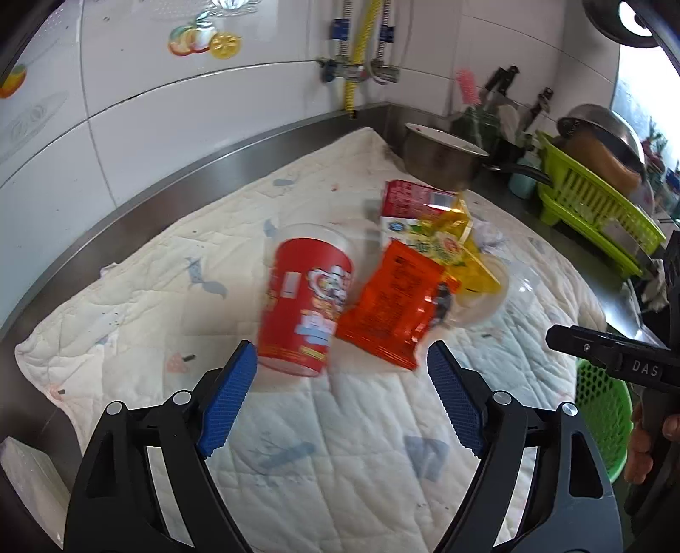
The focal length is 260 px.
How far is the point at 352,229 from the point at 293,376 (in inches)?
8.55

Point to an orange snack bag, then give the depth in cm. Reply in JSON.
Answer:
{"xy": [395, 306], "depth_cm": 22.6}

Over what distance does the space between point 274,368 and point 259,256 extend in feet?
0.505

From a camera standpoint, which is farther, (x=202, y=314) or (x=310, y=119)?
(x=310, y=119)

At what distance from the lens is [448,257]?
0.808 ft

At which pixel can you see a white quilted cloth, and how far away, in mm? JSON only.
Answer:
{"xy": [340, 447], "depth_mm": 179}

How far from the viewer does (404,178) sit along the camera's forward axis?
0.489m

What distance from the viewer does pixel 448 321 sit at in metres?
0.258

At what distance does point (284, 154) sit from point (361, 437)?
37.2 cm

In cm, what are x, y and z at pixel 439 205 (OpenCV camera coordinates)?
(12.8, -9.3, 32.3)

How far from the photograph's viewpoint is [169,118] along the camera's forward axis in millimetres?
199

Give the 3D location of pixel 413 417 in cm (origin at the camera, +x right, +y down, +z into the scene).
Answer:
(6.2, 12.4, 19.9)

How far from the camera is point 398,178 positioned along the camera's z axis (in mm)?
488

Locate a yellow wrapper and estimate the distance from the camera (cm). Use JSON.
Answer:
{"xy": [459, 251], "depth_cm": 23.5}

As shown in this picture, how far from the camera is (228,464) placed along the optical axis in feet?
0.508

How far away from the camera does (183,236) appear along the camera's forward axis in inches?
10.10

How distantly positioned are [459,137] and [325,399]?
636mm

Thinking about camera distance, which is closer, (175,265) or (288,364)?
(288,364)

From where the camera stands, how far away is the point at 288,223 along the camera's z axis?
0.361m

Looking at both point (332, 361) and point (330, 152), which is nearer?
point (332, 361)

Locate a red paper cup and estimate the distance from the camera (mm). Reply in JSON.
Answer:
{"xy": [304, 302], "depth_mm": 195}
